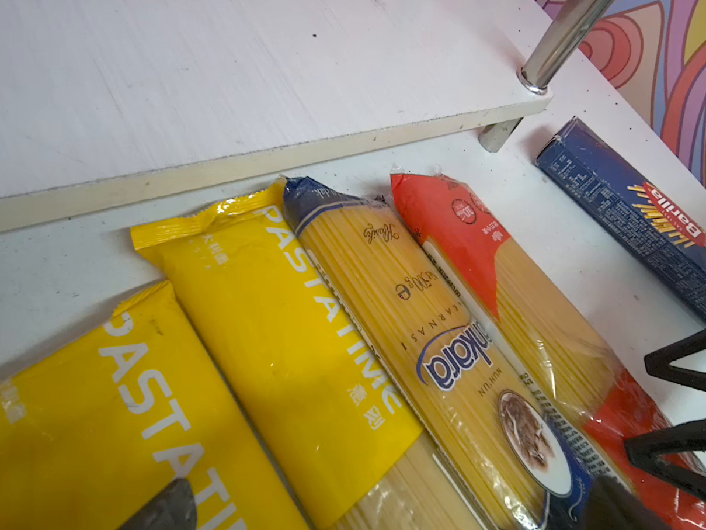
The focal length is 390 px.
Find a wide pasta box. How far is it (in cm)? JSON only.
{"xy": [661, 236], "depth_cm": 37.1}
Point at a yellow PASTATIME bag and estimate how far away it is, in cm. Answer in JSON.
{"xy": [70, 441], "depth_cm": 14.1}
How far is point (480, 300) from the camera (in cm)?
24.8
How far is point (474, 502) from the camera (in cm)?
18.8
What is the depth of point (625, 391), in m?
0.248
